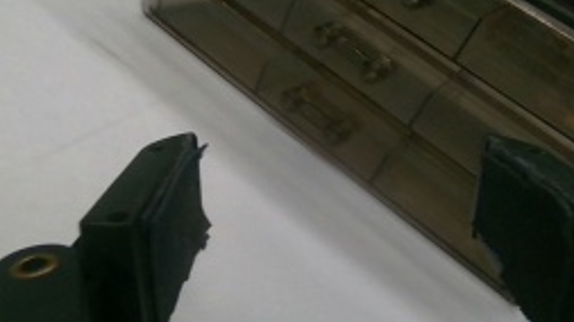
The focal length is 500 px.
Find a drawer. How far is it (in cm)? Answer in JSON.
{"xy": [325, 114], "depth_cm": 22.6}
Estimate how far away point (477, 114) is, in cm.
19.1
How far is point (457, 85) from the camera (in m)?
0.191
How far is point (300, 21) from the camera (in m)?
0.215
